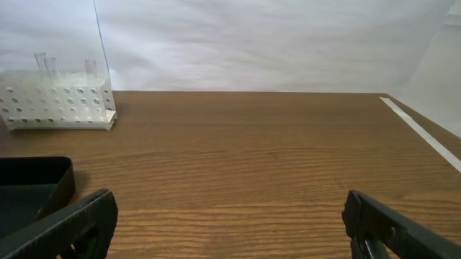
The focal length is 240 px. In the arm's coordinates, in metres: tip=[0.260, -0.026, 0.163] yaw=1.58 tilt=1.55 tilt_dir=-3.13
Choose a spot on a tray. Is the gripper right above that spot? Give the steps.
Tray: at (32, 191)
Spot straight below the gripper: below the image
Error right in the image ≈ -0.261 m
Error up in the image ≈ 0.157 m
Image right, in the arm's axes = (cos(yaw), sin(yaw)) = (cos(1.58), sin(1.58)) = (-0.009, 1.000)
Image up, in the arm's axes = (-sin(yaw), cos(yaw)) = (-1.000, -0.009)
Move = error right * image right + error up * image up = -0.261 * (-0.009, 1.000) + 0.157 * (-1.000, -0.009) = (-0.155, -0.262) m
New position = tip + move = (0.260, -0.026) + (-0.155, -0.262) = (0.105, -0.288) m
Length of the move = sqrt((-0.155)^2 + (-0.262)^2) = 0.304 m
Lined up (within 0.02 m)? 0.304 >= 0.02, so no
